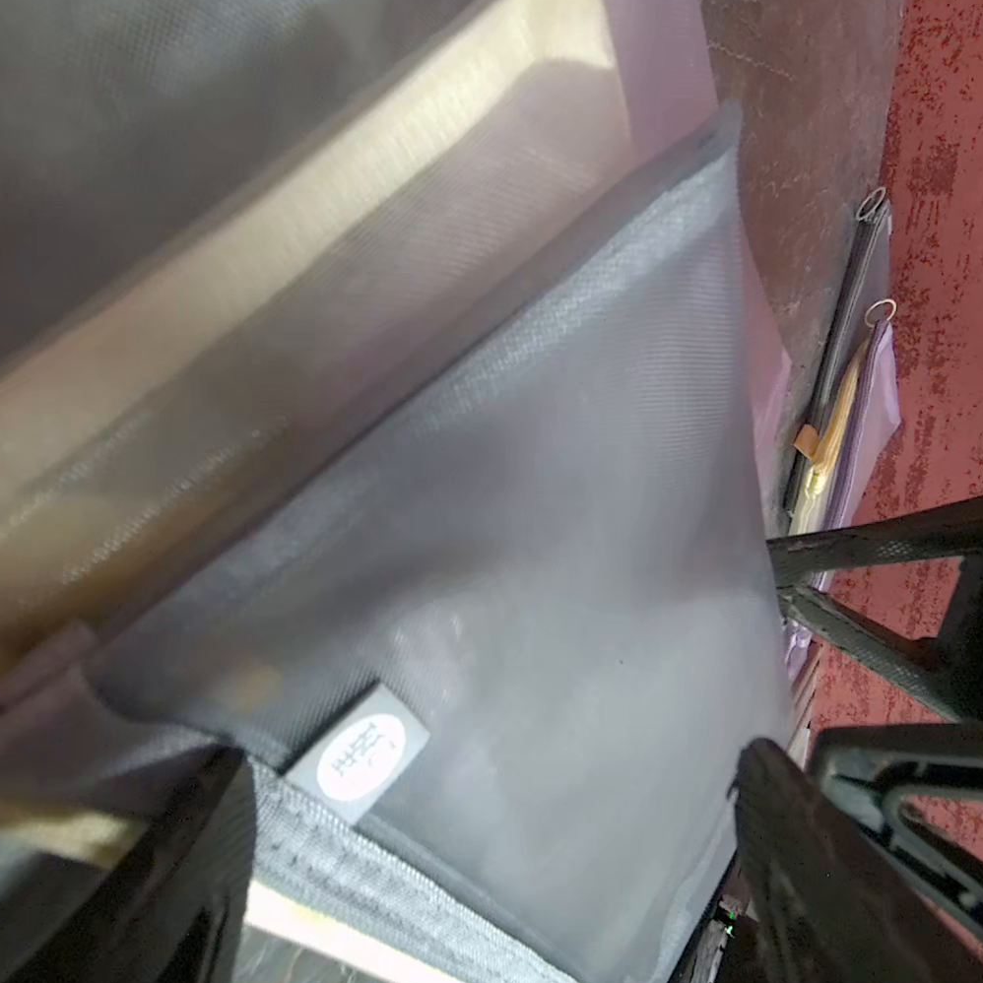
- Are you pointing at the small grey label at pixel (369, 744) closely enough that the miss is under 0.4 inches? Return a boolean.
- False
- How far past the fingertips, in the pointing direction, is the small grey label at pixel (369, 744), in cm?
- ~1.2 centimeters.
